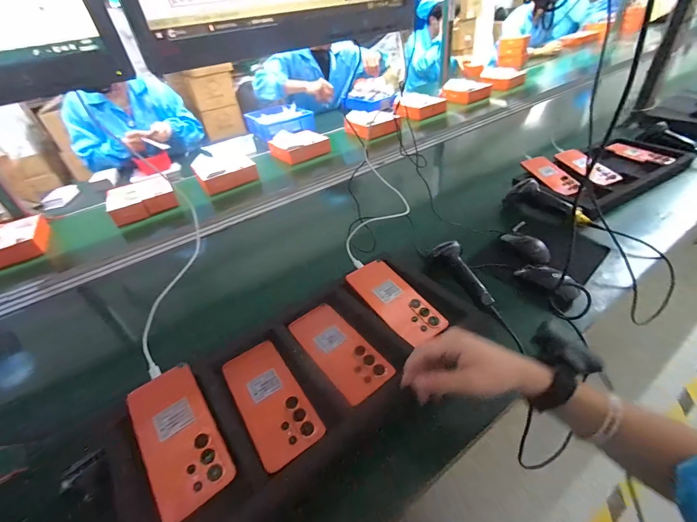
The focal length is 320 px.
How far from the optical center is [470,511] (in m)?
1.03

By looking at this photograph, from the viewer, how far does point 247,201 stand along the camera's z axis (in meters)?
1.23

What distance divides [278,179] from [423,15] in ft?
5.57

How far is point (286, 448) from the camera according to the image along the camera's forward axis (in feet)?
1.21

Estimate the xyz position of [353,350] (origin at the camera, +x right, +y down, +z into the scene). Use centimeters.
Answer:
(0.7, 12.8, 46.0)

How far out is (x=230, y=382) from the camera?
0.43 metres

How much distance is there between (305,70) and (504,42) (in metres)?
1.47

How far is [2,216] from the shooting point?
1082mm

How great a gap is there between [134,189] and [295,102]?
2.872ft

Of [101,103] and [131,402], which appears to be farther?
[101,103]

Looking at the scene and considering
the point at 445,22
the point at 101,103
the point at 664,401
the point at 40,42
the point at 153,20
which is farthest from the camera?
the point at 445,22

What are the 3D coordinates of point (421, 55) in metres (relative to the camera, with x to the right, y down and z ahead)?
(0.482, -1.362, 2.124)

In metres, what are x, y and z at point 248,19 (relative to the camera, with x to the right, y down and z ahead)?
(-0.116, -0.281, 0.373)

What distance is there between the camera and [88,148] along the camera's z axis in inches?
51.07

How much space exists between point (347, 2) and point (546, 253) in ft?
1.90

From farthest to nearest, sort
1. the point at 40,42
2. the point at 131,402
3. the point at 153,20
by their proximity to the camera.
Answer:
the point at 131,402 > the point at 153,20 > the point at 40,42

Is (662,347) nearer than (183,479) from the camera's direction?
No

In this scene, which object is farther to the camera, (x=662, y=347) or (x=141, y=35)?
(x=662, y=347)

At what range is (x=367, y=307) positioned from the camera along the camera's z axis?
1.679ft

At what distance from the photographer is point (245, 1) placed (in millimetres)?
364

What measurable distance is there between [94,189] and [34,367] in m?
0.93

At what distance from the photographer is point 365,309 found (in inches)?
20.10

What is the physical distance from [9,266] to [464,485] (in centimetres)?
156.4
